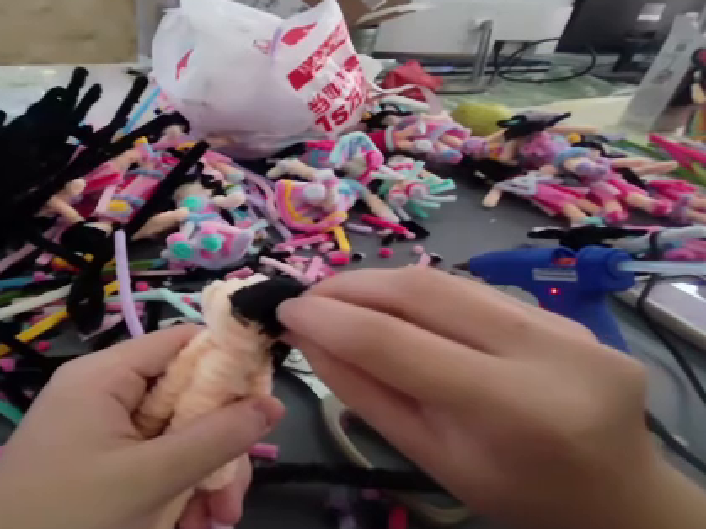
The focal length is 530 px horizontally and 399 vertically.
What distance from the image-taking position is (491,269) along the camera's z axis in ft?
1.253

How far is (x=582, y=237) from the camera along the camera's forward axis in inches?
19.25

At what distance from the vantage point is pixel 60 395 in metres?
0.158

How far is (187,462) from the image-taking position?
0.159 m

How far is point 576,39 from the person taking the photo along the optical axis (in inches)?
51.06

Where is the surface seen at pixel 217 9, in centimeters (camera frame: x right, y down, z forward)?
(-11.5, -29.1, 41.2)

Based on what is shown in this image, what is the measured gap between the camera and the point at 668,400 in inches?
14.07

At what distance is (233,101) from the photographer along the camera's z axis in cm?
44.2

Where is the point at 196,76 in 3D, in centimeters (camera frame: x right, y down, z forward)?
(-13.2, -21.3, 41.3)

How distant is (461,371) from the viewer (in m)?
0.130

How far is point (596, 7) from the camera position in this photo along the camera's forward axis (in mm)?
1249

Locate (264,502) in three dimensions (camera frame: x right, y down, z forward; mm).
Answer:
(-40, 130, 231)
